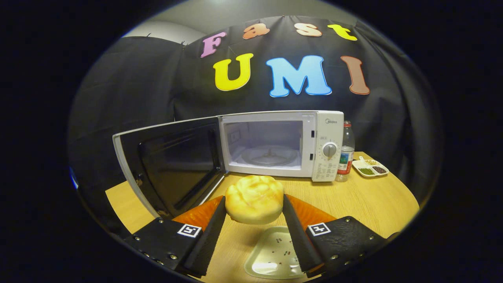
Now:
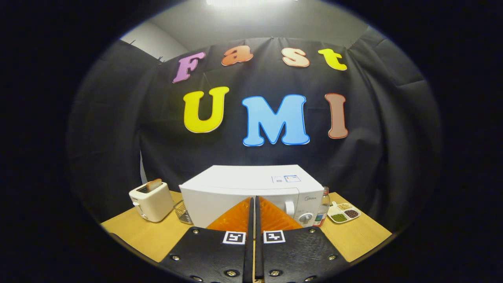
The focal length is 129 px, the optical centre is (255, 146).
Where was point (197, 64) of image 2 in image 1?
[220, 41]
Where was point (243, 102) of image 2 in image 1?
[267, 63]
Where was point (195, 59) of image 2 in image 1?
[218, 38]
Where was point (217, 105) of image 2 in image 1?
[244, 67]
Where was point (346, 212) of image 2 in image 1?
[373, 167]
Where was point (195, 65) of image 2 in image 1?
[219, 41]
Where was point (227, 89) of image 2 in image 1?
[251, 54]
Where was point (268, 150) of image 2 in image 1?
[293, 100]
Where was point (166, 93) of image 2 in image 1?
[195, 66]
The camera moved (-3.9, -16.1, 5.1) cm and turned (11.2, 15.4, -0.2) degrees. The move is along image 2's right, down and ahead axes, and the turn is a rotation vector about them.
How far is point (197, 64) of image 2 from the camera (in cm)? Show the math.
Same point in image 1: (220, 41)
Lens distortion: too large to triangulate
Estimated depth ≈ 68.8 cm
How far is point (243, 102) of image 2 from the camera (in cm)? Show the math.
Same point in image 1: (267, 63)
Lens distortion: too large to triangulate
Estimated depth ≈ 63.6 cm
